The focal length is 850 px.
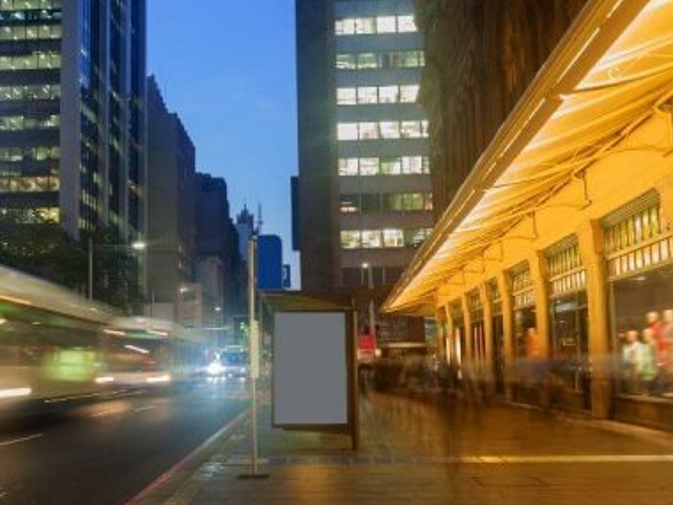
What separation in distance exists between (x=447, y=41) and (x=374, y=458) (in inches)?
995

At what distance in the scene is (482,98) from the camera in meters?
27.9

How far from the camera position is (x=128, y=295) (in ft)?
248

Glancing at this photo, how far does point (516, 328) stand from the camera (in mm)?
28984

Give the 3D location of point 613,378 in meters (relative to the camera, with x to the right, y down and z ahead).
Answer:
(6.18, 2.85, 19.67)

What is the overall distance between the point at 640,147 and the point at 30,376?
1896cm

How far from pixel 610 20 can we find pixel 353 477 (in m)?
6.09

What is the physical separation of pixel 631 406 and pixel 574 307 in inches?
162

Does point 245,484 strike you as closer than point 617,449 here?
Yes

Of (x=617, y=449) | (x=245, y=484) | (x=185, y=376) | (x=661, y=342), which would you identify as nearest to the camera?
(x=245, y=484)

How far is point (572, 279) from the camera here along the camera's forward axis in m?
22.4

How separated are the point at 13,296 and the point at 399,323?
5277 centimetres

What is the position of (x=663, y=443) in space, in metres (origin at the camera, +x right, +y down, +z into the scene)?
(5.35, 3.17, 14.48)

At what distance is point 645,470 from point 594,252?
9.44 m

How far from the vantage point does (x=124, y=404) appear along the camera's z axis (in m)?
29.7

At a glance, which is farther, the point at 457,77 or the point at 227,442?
the point at 457,77

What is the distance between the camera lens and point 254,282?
11522 mm

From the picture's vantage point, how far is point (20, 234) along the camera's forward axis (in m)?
59.3

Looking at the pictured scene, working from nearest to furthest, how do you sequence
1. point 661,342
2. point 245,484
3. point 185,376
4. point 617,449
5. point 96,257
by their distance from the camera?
point 245,484, point 617,449, point 661,342, point 185,376, point 96,257

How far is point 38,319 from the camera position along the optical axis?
24966 millimetres

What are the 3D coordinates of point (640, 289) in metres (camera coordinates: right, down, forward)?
(6.21, 0.79, 18.15)

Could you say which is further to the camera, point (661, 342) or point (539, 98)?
point (661, 342)

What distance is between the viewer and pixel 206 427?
65.3ft
